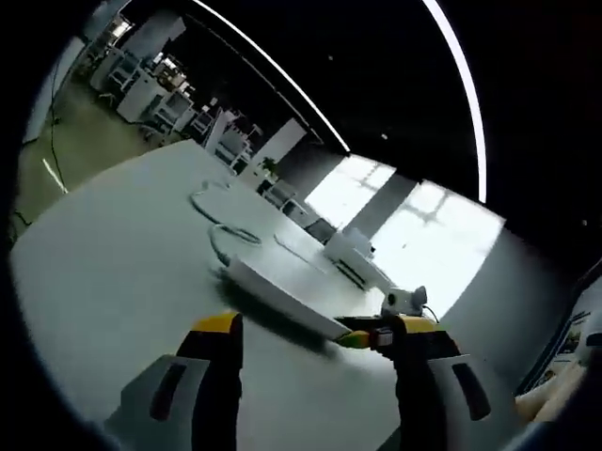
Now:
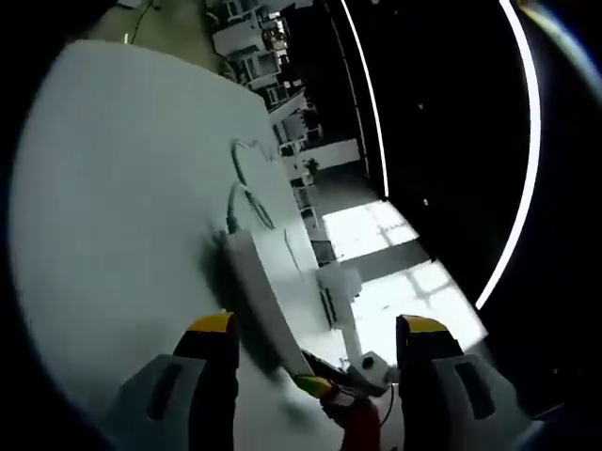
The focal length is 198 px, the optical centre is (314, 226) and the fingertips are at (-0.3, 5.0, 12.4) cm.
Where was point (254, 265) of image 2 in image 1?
[258, 280]
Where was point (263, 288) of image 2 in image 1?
[276, 293]
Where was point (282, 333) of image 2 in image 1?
[308, 315]
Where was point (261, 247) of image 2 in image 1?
[257, 264]
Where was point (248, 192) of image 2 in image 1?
[225, 226]
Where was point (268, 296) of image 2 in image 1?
[283, 296]
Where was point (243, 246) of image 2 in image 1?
[241, 272]
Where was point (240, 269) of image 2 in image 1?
[248, 287]
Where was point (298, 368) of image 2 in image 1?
[335, 332]
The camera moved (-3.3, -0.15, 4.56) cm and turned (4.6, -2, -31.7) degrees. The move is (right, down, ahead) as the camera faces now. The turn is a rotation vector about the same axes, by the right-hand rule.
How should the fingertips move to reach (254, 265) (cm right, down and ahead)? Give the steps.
In image 1: (258, 280)
Lens distortion: too large to triangulate
Depth ≈ 17.4 cm
Right of the camera ≈ -5.5 cm
Down from the camera ≈ 3.6 cm
Offset = (right, down, depth) - fingertips = (-5.5, 3.6, 17.4) - (-0.3, 5.0, 12.4) = (-5.2, -1.4, 5.0) cm
Would the fingertips close on that exact spot? no
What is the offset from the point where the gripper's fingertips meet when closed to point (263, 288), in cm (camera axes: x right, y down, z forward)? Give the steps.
In image 1: (276, 293)
Lens distortion: too large to triangulate
Depth ≈ 17.8 cm
Right of the camera ≈ -4.8 cm
Down from the camera ≈ 6.0 cm
Offset = (right, down, depth) - fingertips = (-4.8, 6.0, 17.8) - (-0.3, 5.0, 12.4) = (-4.5, 1.0, 5.4) cm
Would the fingertips close on that exact spot? no
